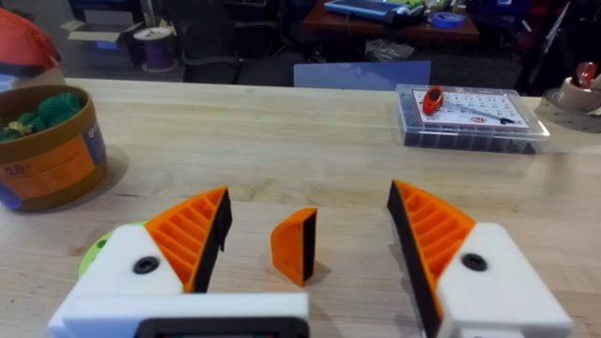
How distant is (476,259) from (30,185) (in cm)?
42.5

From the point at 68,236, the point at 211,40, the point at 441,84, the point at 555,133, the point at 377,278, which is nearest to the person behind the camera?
the point at 377,278

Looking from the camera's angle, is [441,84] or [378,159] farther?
[441,84]

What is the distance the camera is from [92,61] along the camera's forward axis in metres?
3.02

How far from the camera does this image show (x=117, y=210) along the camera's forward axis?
394 millimetres

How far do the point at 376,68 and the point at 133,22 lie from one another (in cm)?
240.3

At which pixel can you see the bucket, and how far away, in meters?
(42, 154), 0.350 meters

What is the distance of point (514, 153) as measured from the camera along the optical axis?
1.605 feet

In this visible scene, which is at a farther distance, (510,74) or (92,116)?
(510,74)

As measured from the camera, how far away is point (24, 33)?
1.742 ft

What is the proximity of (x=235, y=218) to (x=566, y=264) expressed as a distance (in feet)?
1.13

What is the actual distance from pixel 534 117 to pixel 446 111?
12.5 cm

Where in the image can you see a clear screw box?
(470, 112)

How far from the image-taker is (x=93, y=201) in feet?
1.33

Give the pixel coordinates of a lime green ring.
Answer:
(94, 253)

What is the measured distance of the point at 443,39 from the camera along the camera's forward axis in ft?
4.26

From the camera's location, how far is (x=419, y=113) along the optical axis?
0.51 metres

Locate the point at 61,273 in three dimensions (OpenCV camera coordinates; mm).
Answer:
(-232, 105, 327)

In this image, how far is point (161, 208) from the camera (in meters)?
0.40

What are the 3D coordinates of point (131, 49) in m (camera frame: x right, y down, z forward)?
(-1.448, -0.965, 2.875)
